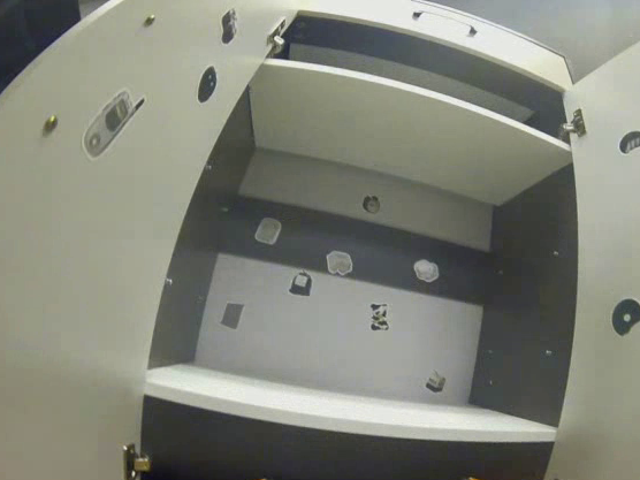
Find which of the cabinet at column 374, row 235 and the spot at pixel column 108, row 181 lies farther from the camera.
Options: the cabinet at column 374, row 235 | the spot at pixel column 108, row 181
the cabinet at column 374, row 235
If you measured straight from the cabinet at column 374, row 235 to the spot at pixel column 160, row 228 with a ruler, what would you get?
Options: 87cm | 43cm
43cm
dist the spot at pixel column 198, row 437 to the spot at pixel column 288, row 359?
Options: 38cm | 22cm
22cm
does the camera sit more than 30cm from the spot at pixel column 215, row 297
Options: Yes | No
Yes
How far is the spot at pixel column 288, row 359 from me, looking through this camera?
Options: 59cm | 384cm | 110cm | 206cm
59cm
